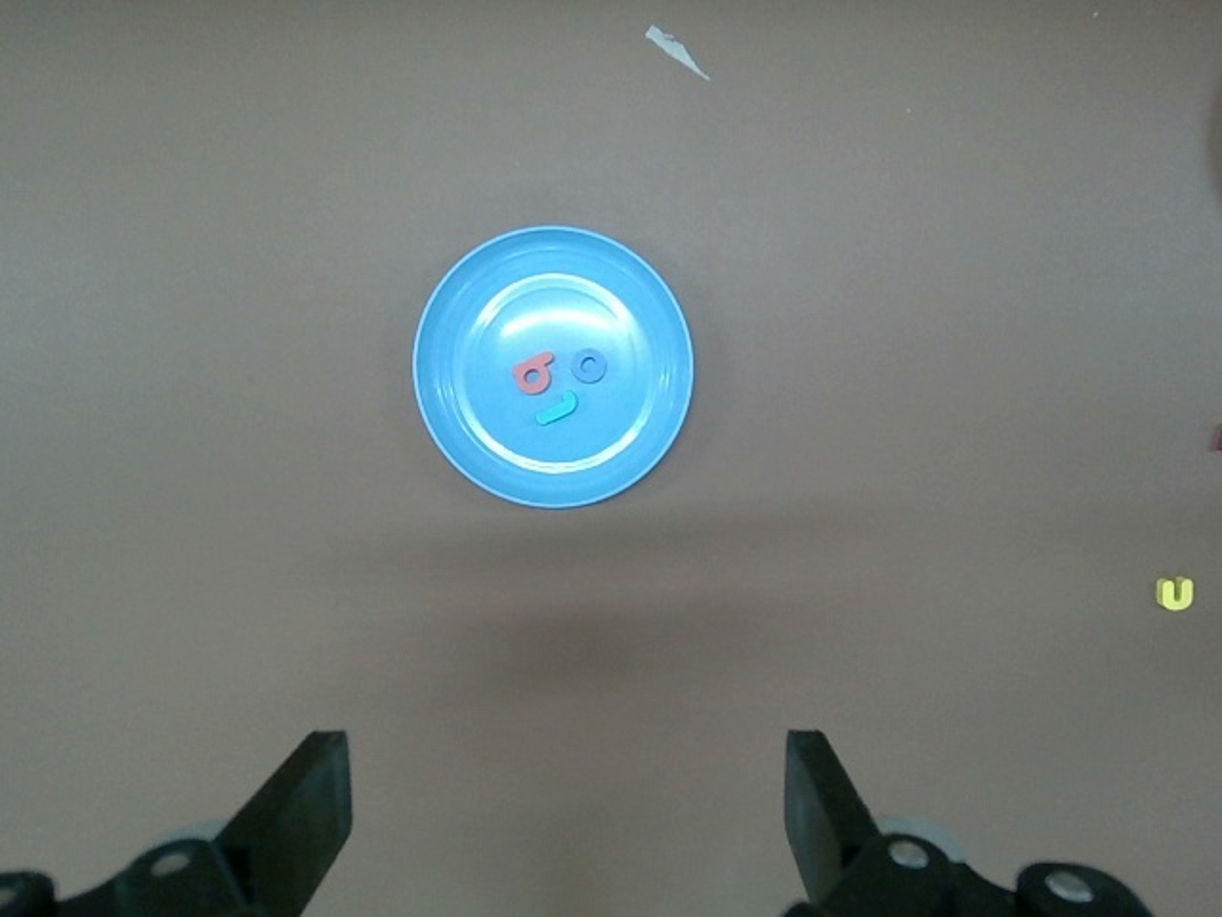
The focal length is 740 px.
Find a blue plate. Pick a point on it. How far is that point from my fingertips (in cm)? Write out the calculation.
Where the fingertips would meet: at (570, 746), depth ≈ 16.4 cm
Blue plate: at (554, 342), depth ≈ 53.7 cm
Forward = object depth - fingertip depth = 53.7 - 16.4 = 37.3 cm
Right of the fingertips ≈ -3.5 cm
Down from the fingertips ≈ -15.2 cm
Distance = √(forward² + right² + down²) = √(37.3² + (-3.5)² + (-15.2)²) = 40.4 cm
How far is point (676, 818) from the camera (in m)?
0.59
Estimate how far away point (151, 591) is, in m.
0.56
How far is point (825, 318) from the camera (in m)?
0.54
